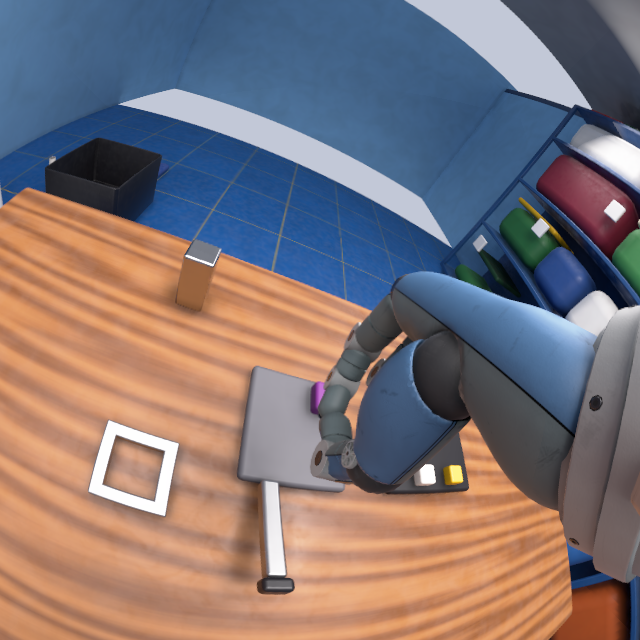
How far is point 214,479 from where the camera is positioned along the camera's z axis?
12.89 inches

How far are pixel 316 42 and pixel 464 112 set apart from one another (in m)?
2.937

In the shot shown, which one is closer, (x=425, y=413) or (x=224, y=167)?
(x=425, y=413)

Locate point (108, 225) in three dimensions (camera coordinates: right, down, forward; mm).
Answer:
(-436, -195, 482)

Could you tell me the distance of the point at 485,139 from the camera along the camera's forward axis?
4022 mm

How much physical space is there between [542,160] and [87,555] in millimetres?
4857

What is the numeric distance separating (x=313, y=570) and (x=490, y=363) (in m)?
0.391

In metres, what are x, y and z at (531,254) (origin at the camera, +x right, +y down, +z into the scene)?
(2.000, -0.619, 2.268)

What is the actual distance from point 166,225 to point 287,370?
1.645 meters

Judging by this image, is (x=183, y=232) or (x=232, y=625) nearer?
(x=232, y=625)

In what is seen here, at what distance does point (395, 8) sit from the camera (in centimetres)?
280.9

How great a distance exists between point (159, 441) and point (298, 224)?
90.53 inches

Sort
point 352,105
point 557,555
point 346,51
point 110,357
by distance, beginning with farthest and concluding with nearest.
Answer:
1. point 352,105
2. point 346,51
3. point 557,555
4. point 110,357

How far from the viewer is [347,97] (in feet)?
13.613

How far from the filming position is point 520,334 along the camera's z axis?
79 millimetres

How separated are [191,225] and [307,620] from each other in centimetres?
201.7

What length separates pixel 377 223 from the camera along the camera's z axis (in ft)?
10.795

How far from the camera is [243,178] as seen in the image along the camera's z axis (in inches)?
98.70

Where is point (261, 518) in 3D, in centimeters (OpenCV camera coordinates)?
(-6.8, 23.0, 28.7)

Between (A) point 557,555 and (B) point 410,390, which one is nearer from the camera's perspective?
(B) point 410,390

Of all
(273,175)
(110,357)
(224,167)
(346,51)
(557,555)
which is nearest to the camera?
(110,357)

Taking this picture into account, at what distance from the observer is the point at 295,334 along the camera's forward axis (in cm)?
55.3

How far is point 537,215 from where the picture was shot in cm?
223.8
